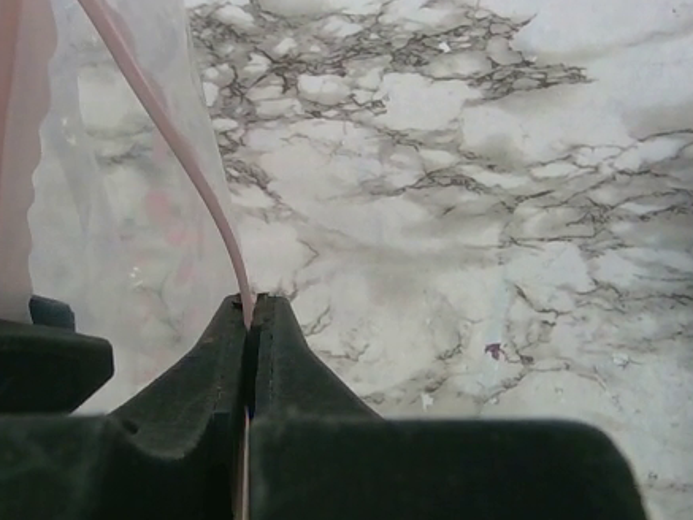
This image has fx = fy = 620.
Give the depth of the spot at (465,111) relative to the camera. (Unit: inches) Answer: 15.4
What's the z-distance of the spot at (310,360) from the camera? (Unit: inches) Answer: 4.0
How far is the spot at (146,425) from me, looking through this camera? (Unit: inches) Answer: 2.9
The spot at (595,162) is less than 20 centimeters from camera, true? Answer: No
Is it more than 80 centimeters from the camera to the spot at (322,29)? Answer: No
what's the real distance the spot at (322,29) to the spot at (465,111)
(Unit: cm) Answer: 12.2
